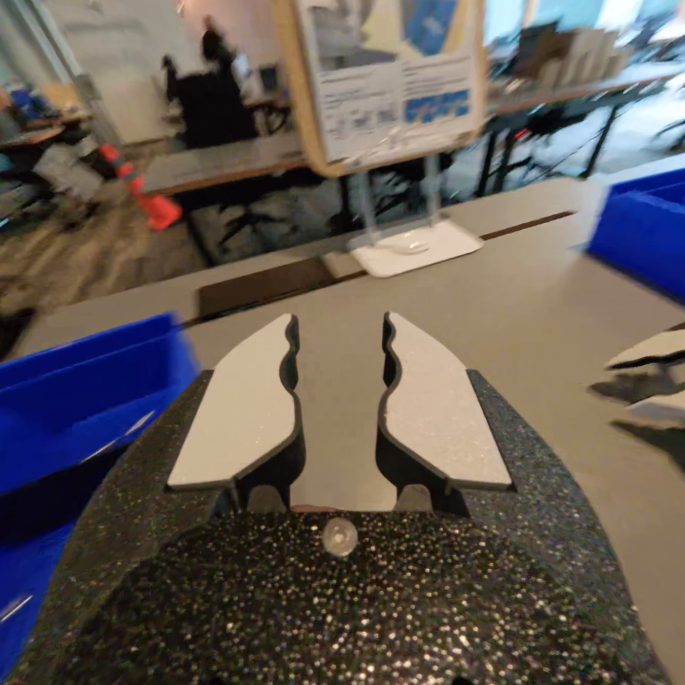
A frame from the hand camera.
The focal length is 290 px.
Q: Give the depth of the spot at pixel column 294, row 288 relative to the camera. Use meters.
A: approx. 0.51 metres
Q: How far would I have to move to get from the spot at pixel column 264, row 179 to the spot at pixel column 298, row 482 in a straight line in meters?
A: approx. 1.94 metres
Q: How far into the scene is the spot at pixel column 264, row 179, counting from the camera in meters?
A: approx. 1.78 metres
Q: The spot at pixel column 555, row 15 closer than 8.9 metres to the lens?
A: yes
Q: Is the spot at pixel column 517, row 184 in front of the spot at pixel column 92, row 110, as seen from the camera?
A: yes
Q: The spot at pixel column 298, row 482 vs the spot at pixel column 661, row 38: is the first one nearer the camera?
A: yes
